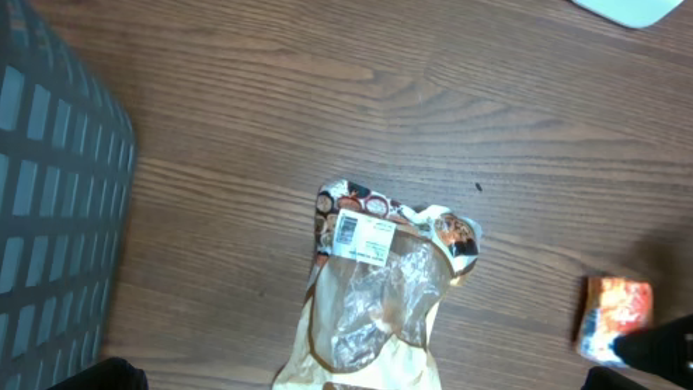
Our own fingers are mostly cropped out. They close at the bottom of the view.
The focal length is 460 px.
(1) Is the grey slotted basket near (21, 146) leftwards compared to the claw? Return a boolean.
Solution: true
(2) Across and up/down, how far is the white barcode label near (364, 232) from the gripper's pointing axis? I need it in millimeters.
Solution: 4 mm to the right, 99 mm down
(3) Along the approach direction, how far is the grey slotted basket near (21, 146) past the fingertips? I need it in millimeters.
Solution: 130 mm
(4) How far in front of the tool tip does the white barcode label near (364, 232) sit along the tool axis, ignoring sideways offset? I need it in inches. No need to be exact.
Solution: 11 in
